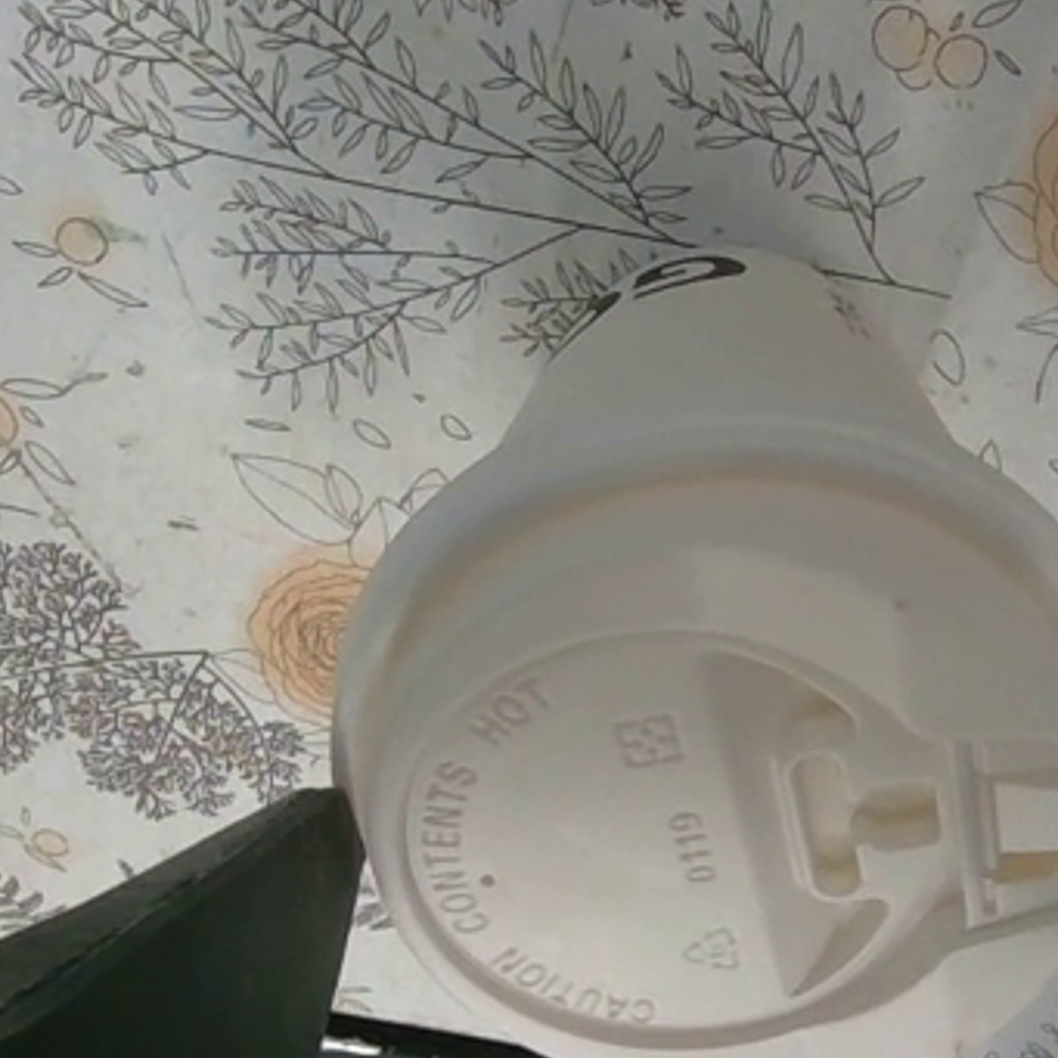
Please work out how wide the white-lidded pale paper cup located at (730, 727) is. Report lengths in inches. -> 3.0 in
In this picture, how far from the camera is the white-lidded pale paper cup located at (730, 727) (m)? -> 0.127 m
